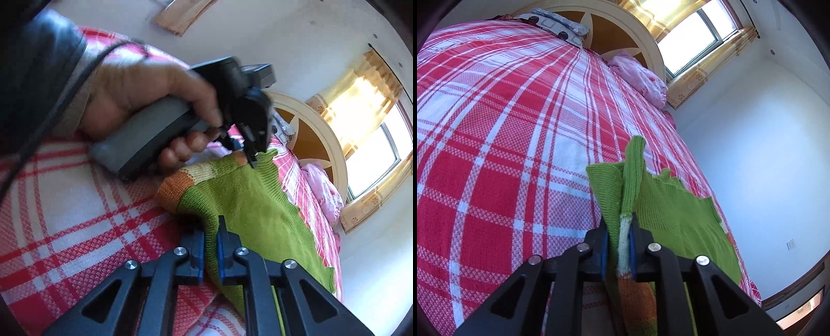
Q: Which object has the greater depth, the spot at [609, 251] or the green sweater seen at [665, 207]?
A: the green sweater seen at [665, 207]
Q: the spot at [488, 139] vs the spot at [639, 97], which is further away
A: the spot at [639, 97]
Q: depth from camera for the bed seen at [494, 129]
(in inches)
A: 4.1 inches
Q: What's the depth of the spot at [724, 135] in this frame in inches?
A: 63.9 inches
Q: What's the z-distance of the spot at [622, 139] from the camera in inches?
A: 10.6 inches
